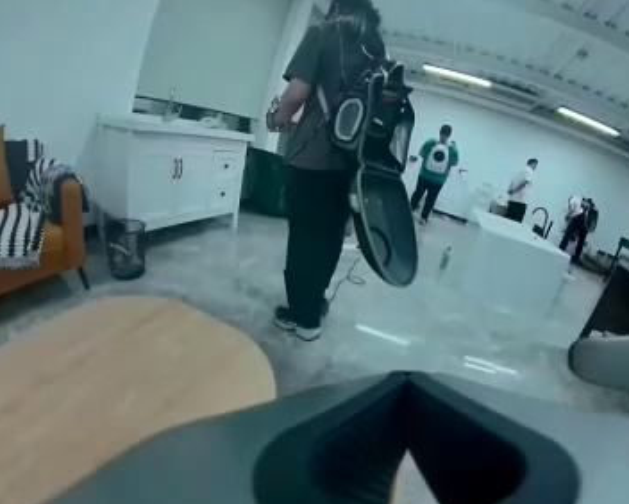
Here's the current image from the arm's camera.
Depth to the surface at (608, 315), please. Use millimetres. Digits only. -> 1004
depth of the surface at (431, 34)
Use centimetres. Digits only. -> 299
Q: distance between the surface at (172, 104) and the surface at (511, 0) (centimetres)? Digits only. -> 307
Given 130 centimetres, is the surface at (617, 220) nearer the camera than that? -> no
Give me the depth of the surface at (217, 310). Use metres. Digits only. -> 1.36
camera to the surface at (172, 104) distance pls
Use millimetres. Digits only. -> 1922
